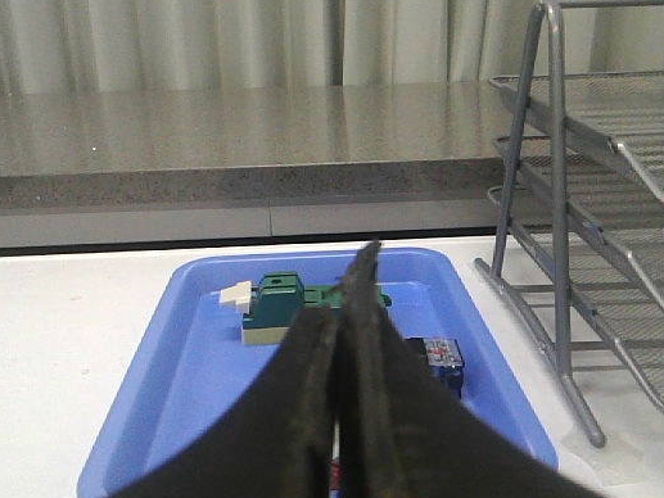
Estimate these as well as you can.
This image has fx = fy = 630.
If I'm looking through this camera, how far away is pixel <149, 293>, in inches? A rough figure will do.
Depth: 25in.

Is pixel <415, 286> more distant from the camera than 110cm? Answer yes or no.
no

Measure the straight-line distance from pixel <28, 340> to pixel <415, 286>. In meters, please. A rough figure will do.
The distance is about 0.35m.

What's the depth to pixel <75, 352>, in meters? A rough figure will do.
About 0.54m.

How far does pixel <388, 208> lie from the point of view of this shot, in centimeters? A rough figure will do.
Somewhere near 74cm.

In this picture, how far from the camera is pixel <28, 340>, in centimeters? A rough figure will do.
Roughly 56cm from the viewpoint.

